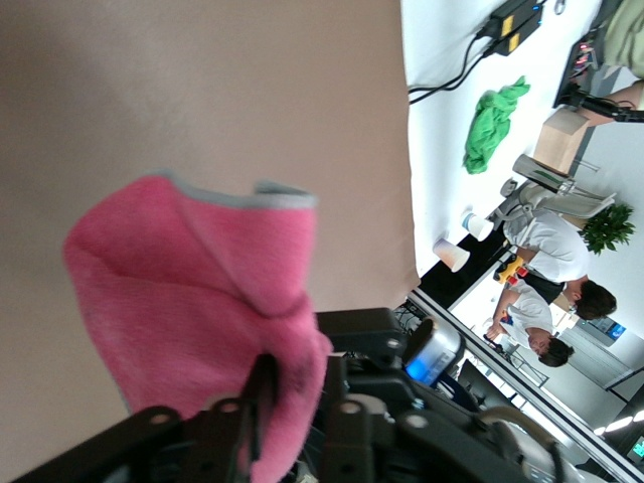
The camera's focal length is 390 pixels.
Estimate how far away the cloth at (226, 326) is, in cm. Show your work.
Real span ≈ 9.4 cm
Opposite edges: (93, 341), (314, 317)
Span in pixels = sqrt((314 - 93)^2 + (341 - 317)^2) = 222 px
Distance = focal length * real span / span in pixels = 390 * 9.4 / 222 = 16.5 cm
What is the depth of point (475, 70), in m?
0.77
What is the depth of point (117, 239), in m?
0.16
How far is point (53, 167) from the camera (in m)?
0.38
